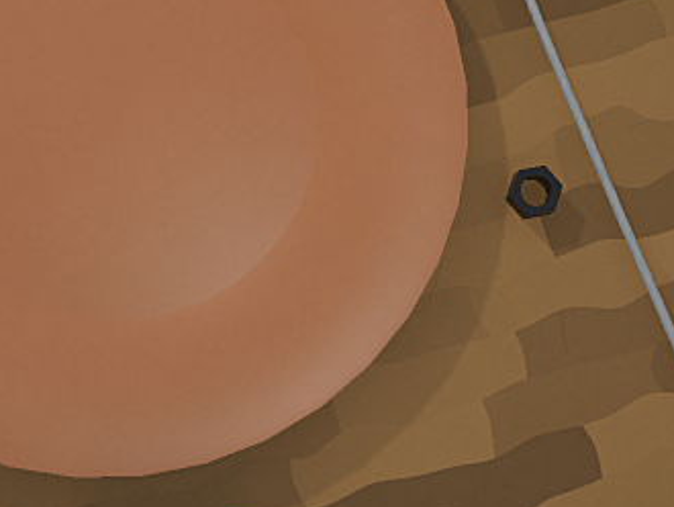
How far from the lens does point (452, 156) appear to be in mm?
315

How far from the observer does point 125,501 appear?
1.027 feet

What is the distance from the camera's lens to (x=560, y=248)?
32.7 cm

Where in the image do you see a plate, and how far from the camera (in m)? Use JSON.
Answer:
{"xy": [131, 158], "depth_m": 0.322}

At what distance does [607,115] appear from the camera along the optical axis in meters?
0.333

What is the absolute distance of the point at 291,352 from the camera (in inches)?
12.14

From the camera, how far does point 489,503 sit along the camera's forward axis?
0.317 meters

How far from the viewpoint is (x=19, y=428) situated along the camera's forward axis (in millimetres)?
302

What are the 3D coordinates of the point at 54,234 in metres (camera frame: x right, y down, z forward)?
(-0.094, -0.006, 0.318)

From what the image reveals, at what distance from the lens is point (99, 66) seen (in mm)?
325

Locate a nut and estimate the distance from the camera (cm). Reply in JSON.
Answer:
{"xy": [544, 180], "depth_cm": 32.5}

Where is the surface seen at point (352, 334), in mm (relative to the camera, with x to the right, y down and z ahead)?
(5, 26, 308)
